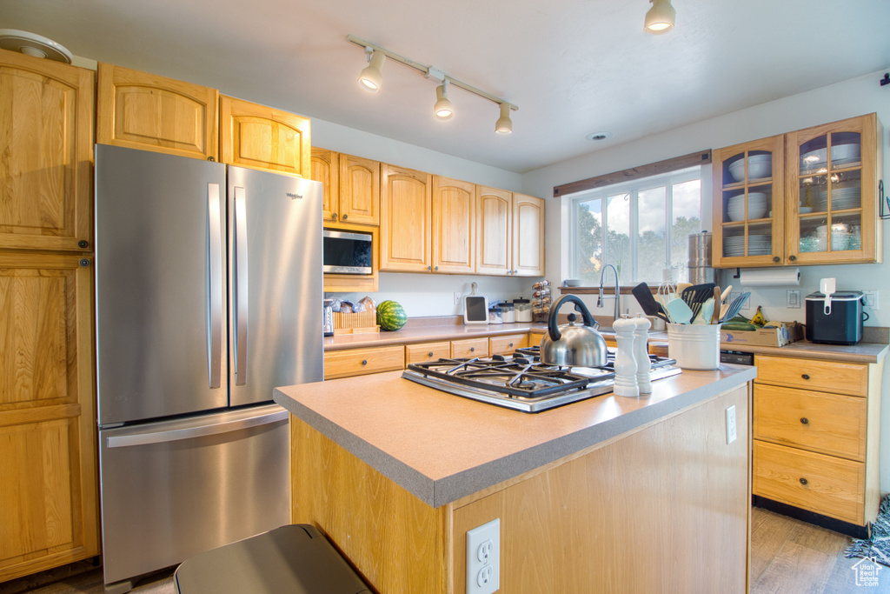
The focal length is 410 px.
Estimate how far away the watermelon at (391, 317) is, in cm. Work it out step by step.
Opposite edges: (376, 316), (407, 316)
True size ~ 23.6 cm
Size in pixels = 407 - 376 = 31 px
Depth = focal length * true size / size in pixels = 410 * 23.6 / 31 = 312.1 cm
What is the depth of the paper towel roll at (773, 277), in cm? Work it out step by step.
Opposite edges: (739, 277), (800, 276)
True size ~ 38.4 cm
Size in pixels = sqrt((800 - 739)**2 + (277 - 276)**2) = 61 px
Depth = focal length * true size / size in pixels = 410 * 38.4 / 61 = 258.1 cm
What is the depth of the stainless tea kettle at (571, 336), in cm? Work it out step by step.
Opposite edges: (573, 294), (573, 366)
True size ~ 21.6 cm
Size in pixels = 366 - 294 = 72 px
Depth = focal length * true size / size in pixels = 410 * 21.6 / 72 = 123.0 cm
